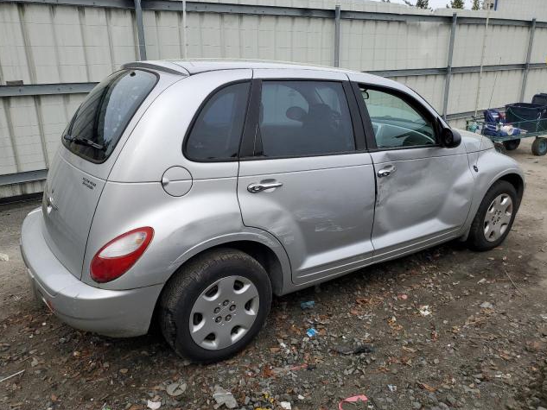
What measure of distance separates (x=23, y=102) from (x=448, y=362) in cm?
535

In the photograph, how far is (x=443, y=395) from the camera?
267 cm

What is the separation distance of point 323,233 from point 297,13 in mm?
5294

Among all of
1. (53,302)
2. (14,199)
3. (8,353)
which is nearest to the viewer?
(53,302)

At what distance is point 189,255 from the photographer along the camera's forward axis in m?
2.53

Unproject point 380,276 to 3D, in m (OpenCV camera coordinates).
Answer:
(0.94, 0.63, 4.06)

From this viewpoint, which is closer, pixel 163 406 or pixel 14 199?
pixel 163 406

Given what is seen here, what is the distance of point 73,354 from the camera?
2.98m

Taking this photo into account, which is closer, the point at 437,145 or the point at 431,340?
the point at 431,340

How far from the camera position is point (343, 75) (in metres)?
3.33

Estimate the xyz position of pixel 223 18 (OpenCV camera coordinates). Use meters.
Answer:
(-0.72, -2.68, 6.62)

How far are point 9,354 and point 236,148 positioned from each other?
2.01 metres

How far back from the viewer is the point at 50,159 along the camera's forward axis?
587cm

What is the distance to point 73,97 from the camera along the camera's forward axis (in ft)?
19.2

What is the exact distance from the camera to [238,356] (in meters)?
2.97

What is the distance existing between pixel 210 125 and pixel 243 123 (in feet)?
0.74

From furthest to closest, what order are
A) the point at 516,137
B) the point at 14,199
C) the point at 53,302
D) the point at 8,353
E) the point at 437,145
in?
the point at 516,137 → the point at 14,199 → the point at 437,145 → the point at 8,353 → the point at 53,302

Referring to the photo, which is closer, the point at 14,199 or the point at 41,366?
the point at 41,366

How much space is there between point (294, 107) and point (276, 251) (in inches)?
38.6

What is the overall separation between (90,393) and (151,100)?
1.71 metres

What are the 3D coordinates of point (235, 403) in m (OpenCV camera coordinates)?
(-0.21, 1.11, 2.57)

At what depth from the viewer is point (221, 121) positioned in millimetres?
2738

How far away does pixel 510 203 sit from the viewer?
14.8 ft
